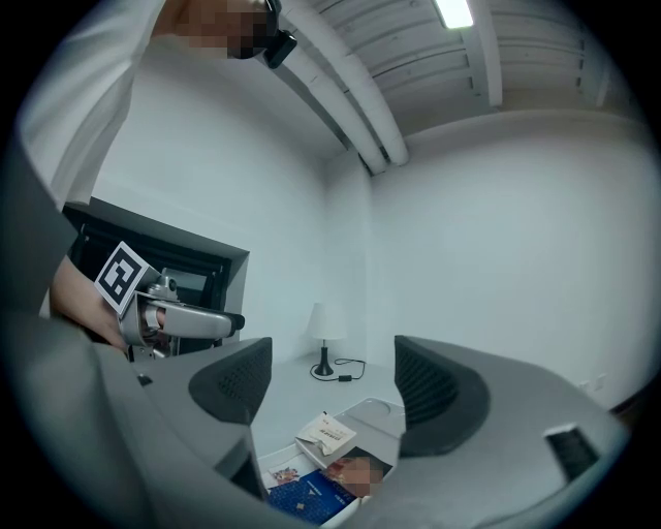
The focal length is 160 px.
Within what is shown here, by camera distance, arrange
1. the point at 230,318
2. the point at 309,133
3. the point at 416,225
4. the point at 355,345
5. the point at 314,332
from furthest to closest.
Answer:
the point at 309,133 → the point at 416,225 → the point at 355,345 → the point at 314,332 → the point at 230,318

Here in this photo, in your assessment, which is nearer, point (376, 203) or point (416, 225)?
point (416, 225)

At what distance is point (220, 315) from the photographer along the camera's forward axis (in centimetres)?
13.4

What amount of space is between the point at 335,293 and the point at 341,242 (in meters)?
0.400

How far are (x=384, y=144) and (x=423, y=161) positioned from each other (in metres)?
0.386

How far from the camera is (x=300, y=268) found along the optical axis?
3.465ft

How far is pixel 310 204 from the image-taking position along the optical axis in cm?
125.6

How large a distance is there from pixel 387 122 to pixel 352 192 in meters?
0.634

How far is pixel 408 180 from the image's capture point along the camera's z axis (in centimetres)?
119.6

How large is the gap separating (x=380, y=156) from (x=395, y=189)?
1.160ft

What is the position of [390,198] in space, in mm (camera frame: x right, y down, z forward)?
(527, -547, 1268)

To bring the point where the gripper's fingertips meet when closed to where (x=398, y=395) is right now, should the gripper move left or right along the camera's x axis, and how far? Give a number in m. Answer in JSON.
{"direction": "right", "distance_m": 0.265}

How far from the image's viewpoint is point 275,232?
0.938 meters

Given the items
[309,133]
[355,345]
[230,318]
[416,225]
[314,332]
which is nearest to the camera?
[230,318]

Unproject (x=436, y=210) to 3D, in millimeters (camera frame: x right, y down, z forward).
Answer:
(790, -381, 1008)

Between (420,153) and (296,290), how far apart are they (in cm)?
160.9

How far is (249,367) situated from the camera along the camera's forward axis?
0.062 meters

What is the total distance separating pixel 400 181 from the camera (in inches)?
48.99

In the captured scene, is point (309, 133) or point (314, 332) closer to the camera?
point (314, 332)

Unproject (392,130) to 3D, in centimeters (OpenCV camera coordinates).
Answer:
(49.1, -103.4, 97.2)

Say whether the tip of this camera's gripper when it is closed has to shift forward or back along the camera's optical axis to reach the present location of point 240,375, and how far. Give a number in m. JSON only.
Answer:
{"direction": "back", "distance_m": 0.052}

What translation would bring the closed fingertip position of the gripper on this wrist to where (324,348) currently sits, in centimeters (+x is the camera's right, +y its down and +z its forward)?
(-2.5, 39.7, 62.9)

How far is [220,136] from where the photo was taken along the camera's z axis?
2.219ft

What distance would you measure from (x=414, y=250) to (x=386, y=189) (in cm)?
64.1

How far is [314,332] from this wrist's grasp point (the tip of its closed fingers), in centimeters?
65.9

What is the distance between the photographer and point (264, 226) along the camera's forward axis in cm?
88.4

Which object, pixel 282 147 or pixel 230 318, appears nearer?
pixel 230 318
